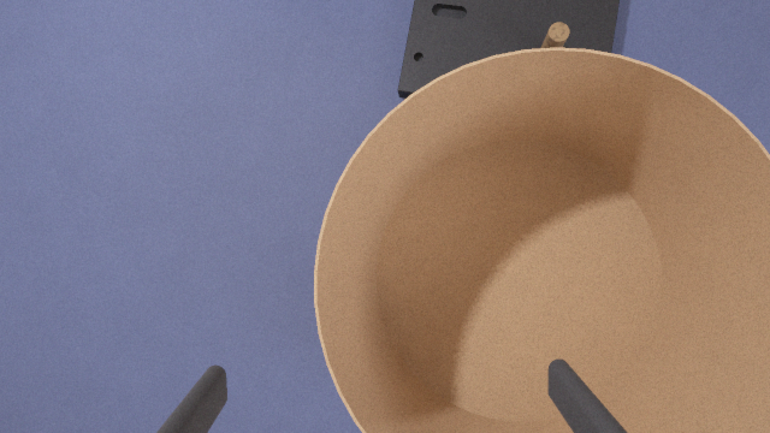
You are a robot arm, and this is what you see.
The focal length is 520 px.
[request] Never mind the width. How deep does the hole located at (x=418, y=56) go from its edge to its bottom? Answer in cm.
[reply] approximately 0.6 cm
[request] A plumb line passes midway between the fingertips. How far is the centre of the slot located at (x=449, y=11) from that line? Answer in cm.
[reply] approximately 22.3 cm
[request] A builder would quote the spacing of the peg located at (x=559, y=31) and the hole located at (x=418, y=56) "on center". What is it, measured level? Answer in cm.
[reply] approximately 9.4 cm
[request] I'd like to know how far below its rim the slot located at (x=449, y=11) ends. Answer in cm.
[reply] approximately 0.7 cm
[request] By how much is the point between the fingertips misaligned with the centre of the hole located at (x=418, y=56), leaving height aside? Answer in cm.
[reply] approximately 18.7 cm
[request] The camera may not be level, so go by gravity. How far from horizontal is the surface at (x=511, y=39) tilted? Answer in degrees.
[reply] approximately 0°
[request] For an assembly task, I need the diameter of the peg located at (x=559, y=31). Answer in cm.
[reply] approximately 1.3 cm
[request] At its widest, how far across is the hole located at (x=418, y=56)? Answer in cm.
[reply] approximately 0.7 cm
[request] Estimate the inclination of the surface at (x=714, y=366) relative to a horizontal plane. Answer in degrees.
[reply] approximately 85°
